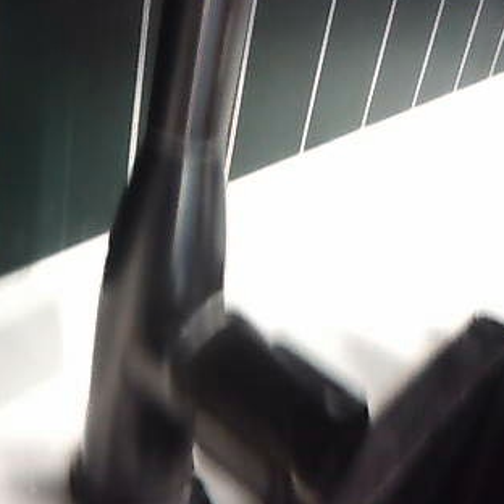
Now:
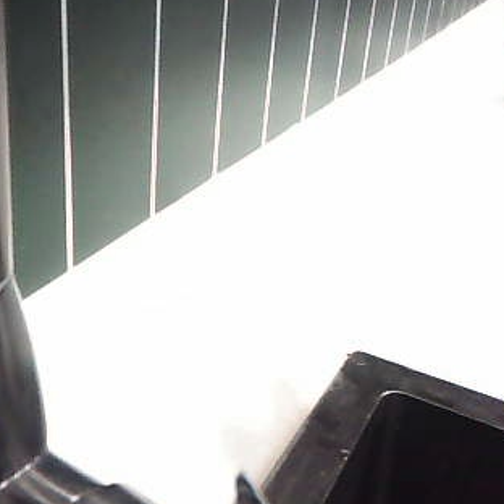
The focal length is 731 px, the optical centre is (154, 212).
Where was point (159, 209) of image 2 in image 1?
[308, 147]
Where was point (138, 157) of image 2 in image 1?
[300, 95]
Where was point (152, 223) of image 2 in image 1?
[300, 161]
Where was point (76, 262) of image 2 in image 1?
[230, 181]
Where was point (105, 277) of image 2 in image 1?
[253, 200]
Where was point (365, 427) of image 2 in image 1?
[484, 375]
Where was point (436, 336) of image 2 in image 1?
out of view
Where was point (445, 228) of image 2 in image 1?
out of view
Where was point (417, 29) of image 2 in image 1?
out of view
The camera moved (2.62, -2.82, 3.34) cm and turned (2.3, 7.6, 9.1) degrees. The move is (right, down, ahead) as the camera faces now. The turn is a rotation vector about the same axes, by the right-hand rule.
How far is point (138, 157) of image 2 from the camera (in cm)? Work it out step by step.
Same point in image 1: (300, 95)
Lens distortion: small
With the camera's turn undone = (300, 95) rotated by (-2.3, -7.6, -9.1) degrees = (184, 113)
Parallax in x = 184 − 138 = 46 px
Pixels from centre = 184 − 154 = 30 px
Depth = (focal length × move right − pixels from centre × move ahead) ÷ parallax = (731 × 2.62 − 30 × 3.34) ÷ 46 = (1915.22 − 100.2) ÷ 46 = 1815.02 ÷ 46 = 39.5 cm
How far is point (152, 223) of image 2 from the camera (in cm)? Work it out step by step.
Same point in image 1: (300, 161)
Lens distortion: small
With the camera's turn undone = (300, 161) rotated by (-2.3, -7.6, -9.1) degrees = (194, 177)
Parallax in y = 177 − 223 = -46 px
Pixels from centre = 177 − 212 = -35 px
Depth = (focal length × move down − pixels from centre × move ahead) ÷ parallax = (731 × (-2.82) − (-35) × 3.34) ÷ (-46) = (-2061.42 − (-116.9)) ÷ (-46) = -1944.52 ÷ (-46) = 42.3 cm
